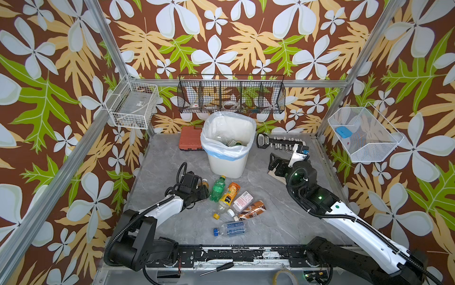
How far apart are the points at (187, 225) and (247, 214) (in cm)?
30.2
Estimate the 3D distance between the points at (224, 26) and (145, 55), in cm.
40.7
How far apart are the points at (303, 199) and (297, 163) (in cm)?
11.0
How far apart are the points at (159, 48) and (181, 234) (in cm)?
88.6
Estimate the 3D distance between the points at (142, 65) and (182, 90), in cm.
22.7
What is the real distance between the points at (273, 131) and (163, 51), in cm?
82.9
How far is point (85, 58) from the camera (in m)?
0.675
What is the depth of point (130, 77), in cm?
92.8
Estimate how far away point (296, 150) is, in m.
0.634
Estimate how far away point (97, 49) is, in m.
0.733
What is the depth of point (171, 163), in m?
1.080
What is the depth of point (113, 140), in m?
0.841
